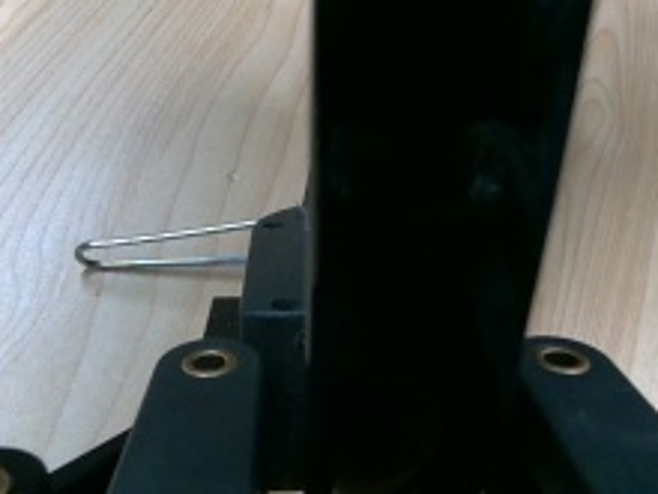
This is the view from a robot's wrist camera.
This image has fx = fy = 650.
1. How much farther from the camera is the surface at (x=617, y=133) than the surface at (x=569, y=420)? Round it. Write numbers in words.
twenty-one centimetres
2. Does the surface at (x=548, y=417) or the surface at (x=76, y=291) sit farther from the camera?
the surface at (x=76, y=291)
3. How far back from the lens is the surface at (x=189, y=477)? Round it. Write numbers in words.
six centimetres
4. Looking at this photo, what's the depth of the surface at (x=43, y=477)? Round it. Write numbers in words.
six centimetres
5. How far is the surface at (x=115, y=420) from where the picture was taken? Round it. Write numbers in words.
eighteen centimetres
